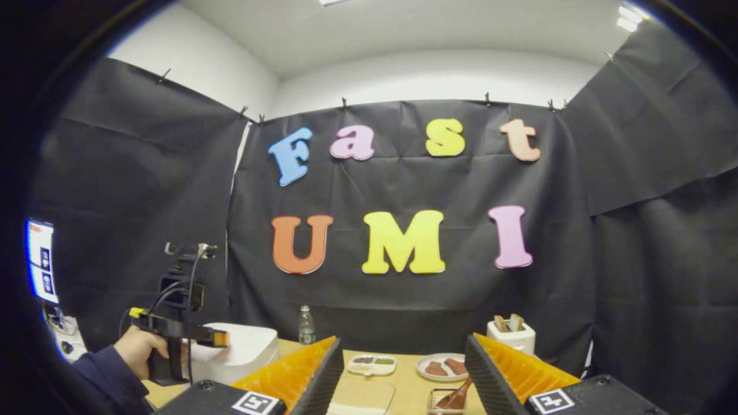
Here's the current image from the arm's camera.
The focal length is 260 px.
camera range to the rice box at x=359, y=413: 38.4 cm
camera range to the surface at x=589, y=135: 88.3 cm
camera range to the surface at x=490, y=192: 107.4 cm
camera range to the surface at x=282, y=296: 108.9 cm
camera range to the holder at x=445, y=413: 29.0 cm
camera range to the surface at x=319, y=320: 104.0 cm
